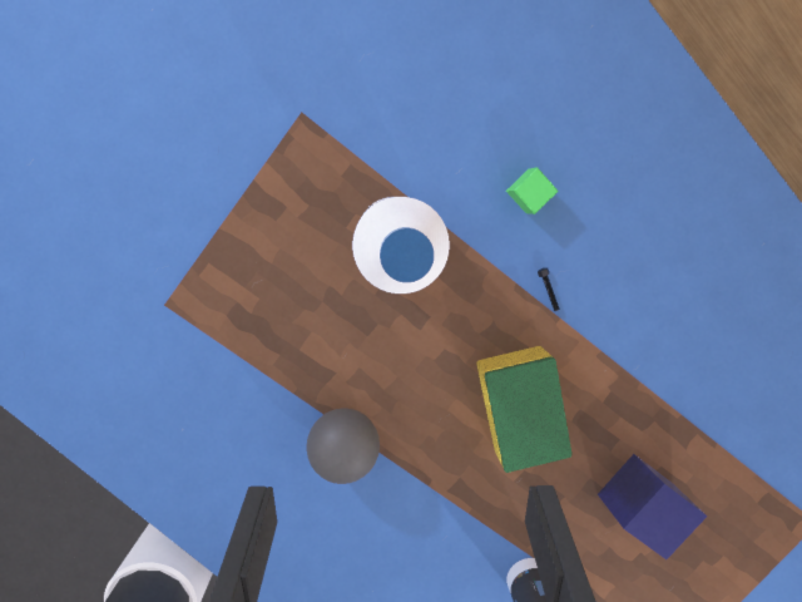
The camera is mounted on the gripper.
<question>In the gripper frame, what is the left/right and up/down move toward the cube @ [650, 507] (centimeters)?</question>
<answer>23.3 cm right, 27.6 cm down</answer>
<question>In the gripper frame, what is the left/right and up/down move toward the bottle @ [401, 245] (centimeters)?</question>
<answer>0.1 cm right, 0.7 cm up</answer>
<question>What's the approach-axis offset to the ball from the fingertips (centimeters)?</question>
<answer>25.0 cm</answer>
